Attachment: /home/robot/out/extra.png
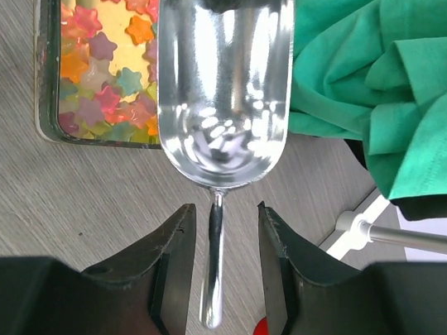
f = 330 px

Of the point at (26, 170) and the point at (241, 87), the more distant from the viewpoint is the point at (26, 170).
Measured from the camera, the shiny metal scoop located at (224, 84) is 140 millimeters away.
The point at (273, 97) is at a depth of 140 millimeters.
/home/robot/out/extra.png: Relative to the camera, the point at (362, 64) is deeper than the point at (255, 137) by 167 millimeters.
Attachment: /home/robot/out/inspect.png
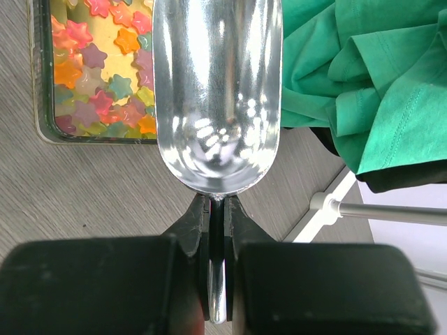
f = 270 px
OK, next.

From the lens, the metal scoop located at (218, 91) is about 123 millimeters away.
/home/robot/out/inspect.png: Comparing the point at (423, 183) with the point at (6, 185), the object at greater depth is the point at (423, 183).
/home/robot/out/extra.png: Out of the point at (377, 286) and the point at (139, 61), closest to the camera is the point at (377, 286).
